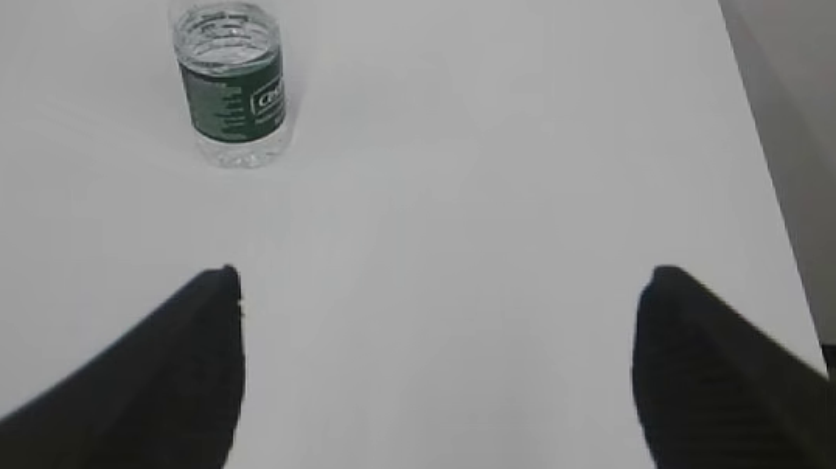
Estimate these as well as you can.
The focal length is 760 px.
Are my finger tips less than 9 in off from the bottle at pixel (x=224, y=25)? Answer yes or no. No.
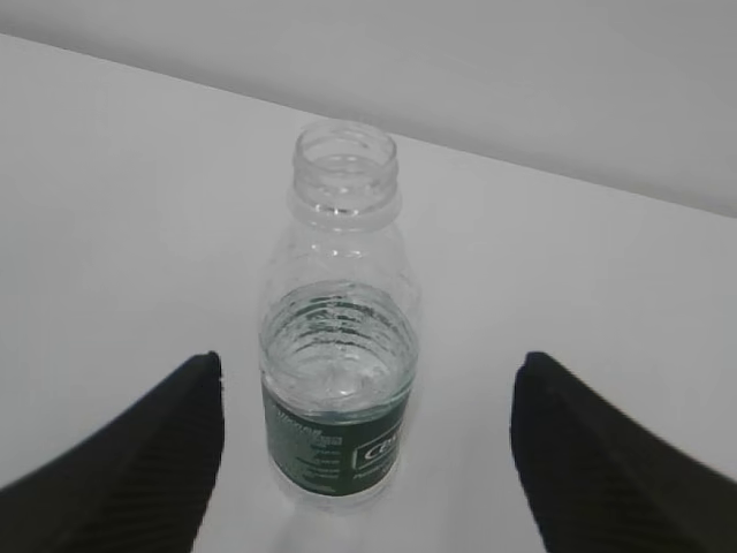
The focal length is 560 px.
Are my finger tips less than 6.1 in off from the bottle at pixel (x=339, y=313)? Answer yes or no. Yes.
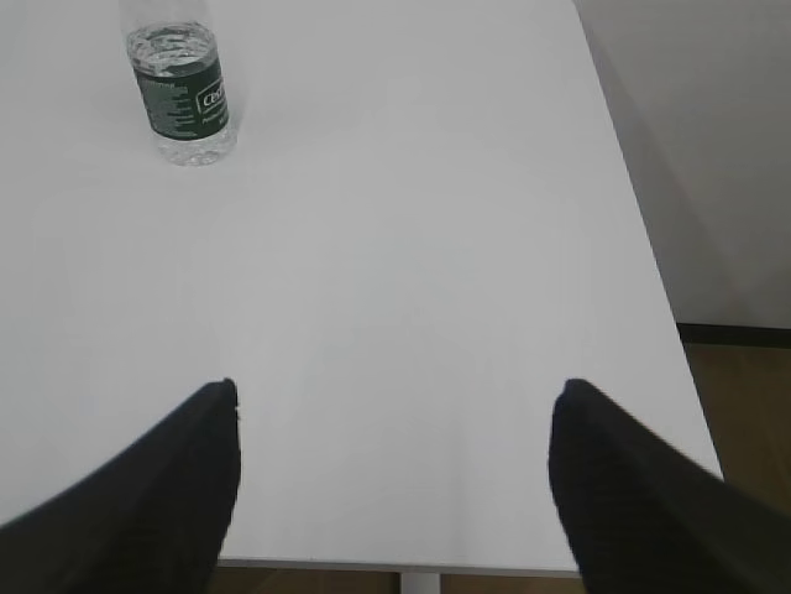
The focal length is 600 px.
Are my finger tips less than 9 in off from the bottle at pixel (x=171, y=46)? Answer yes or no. No.
